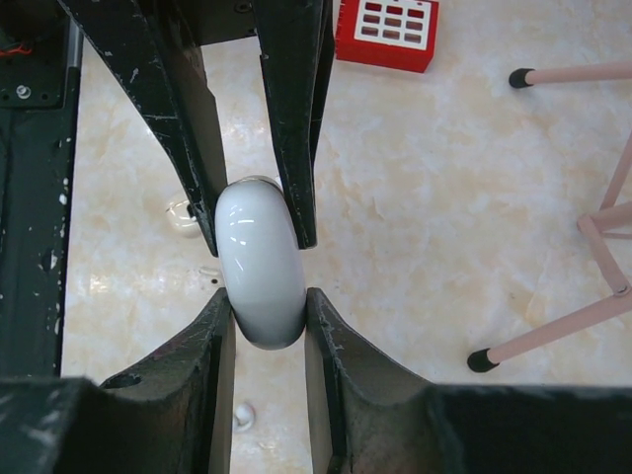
Q1. Camera-to-point at (244, 81) range, in cm?
A1. It's about 45.0cm away.

Q2. Does the point at (321, 339) fall at a range of less than 20cm from the camera?
A2. Yes.

Q3. Length of the straight line joining the point at (510, 160) and the point at (173, 129), in cm?
A3. Roughly 42.4cm.

Q4. So which is further, the point at (430, 281) or the point at (173, 129)?
A4. It's the point at (430, 281).

Q5. Quick check: how far is the point at (354, 66) from the point at (395, 331), in cm?
A5. That's roughly 28.0cm.

Q6. how far is it the point at (244, 81) to the point at (430, 281)
(in cm)
A6. ~28.2cm

